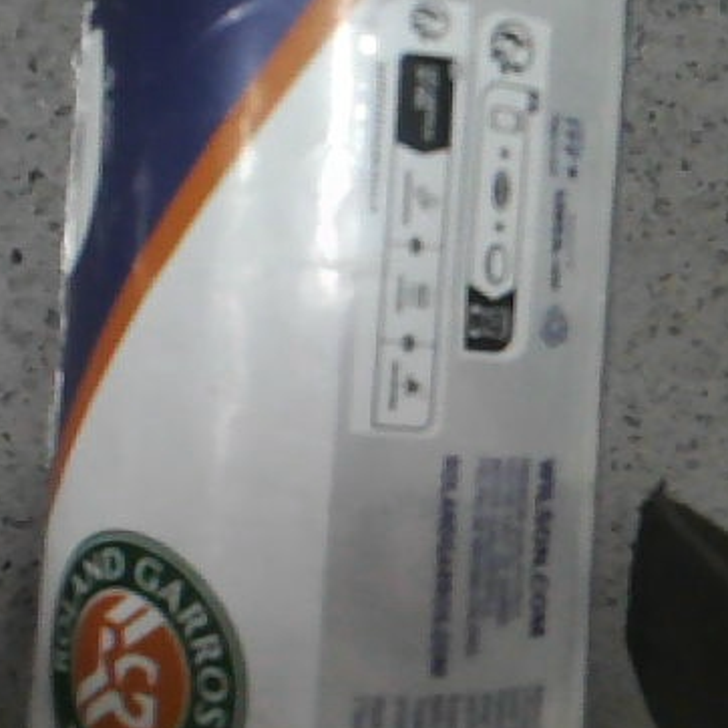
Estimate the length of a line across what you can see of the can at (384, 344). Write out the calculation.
Actual span ≈ 5.9 cm
Edge pixels: (63, 324), (601, 358)
Span in the image = √((601 − 63)² + (358 − 324)²) = 539 px
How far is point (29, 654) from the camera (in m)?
0.157
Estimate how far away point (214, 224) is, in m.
0.097
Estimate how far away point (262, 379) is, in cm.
9.5
